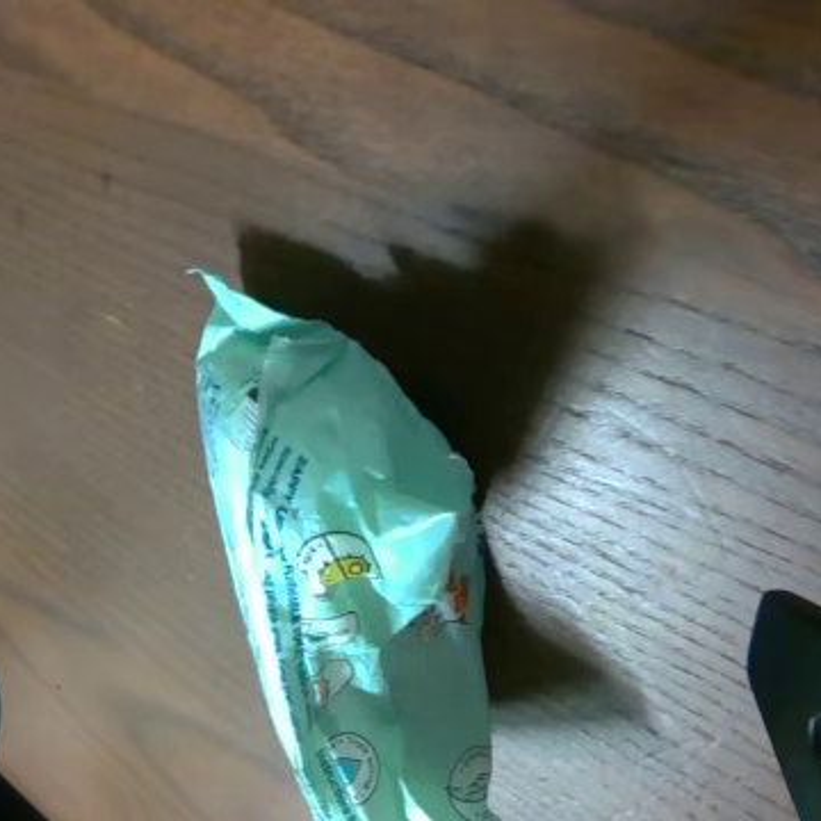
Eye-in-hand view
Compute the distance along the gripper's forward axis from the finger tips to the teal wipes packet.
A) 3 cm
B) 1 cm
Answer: A
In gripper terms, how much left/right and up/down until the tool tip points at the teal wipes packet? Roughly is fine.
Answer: left 0 cm, up 1 cm
